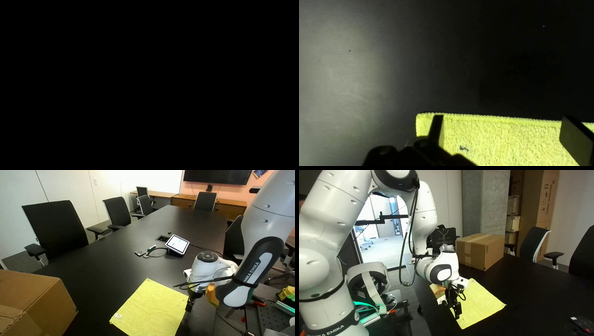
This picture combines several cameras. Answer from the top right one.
What depth does the camera see the small dark fleck at pixel (463,148) at?

209 millimetres

Does the spot at pixel (502,67) lie beyond 90 millimetres of the camera? (yes/no)

yes

Depth of the spot at pixel (544,15) from the viewer?

171 millimetres

How far into the scene is the spot at pixel (562,160), counting from the camera?

197 millimetres

The spot at pixel (440,102) vs the spot at pixel (513,21): how much deeper into the scene is the first?

29 millimetres

does the camera sit more than 400 millimetres from the spot at pixel (351,35)
(yes/no)

no

From the camera, how far is the spot at pixel (514,156)?

204 millimetres

